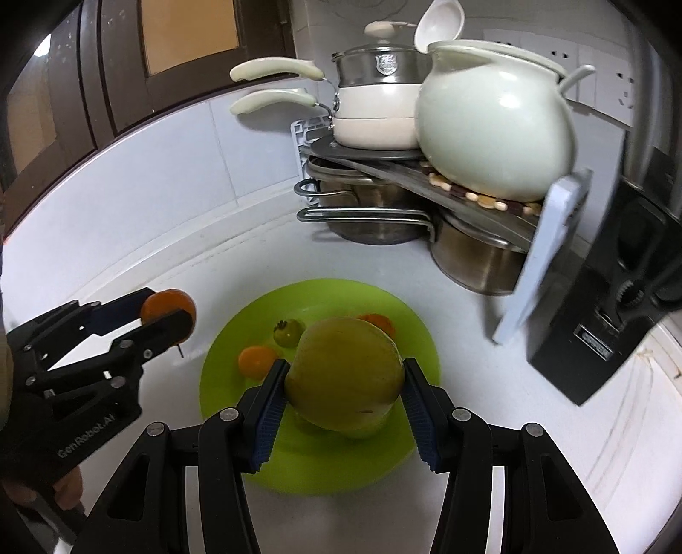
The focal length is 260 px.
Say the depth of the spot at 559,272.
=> About 27.4 centimetres.
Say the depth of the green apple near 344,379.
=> About 8.9 centimetres.
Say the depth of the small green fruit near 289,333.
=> About 23.7 centimetres.
